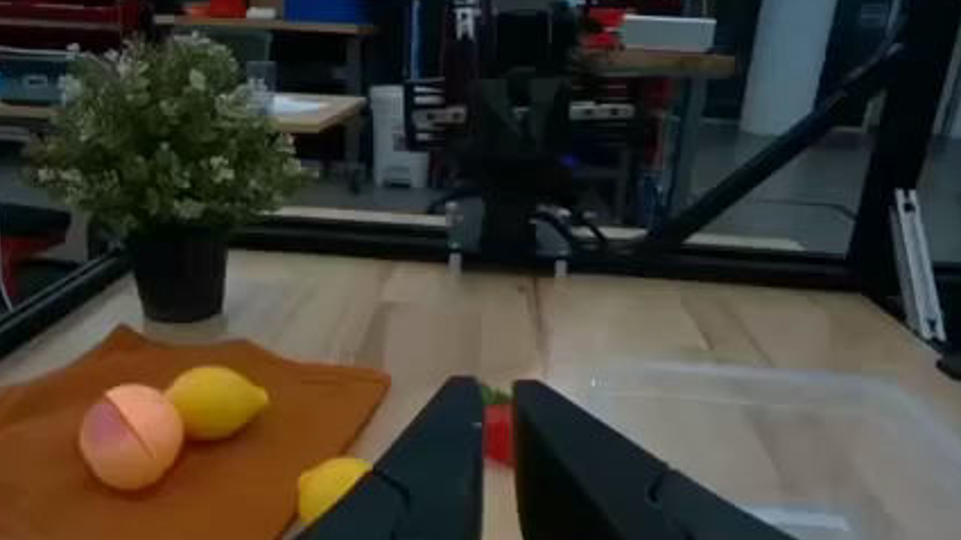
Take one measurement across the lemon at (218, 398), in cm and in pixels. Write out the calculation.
Real size ≈ 4.2 cm
Opposite edges: (203, 368), (236, 432)
Size in the image = √((236 - 203)² + (432 - 368)²) = 72 px
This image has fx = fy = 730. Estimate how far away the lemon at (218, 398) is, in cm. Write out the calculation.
Distance from the camera = focal length · real size / size in the image = 730 · 4.2 / 72 = 42.6 cm
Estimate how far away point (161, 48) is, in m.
0.553
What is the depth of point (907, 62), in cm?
64.7
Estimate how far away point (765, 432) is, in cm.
47.8
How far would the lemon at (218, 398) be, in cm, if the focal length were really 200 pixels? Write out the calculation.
Distance from the camera = focal length · real size / size in the image = 200 · 4.2 / 72 = 11.7 cm
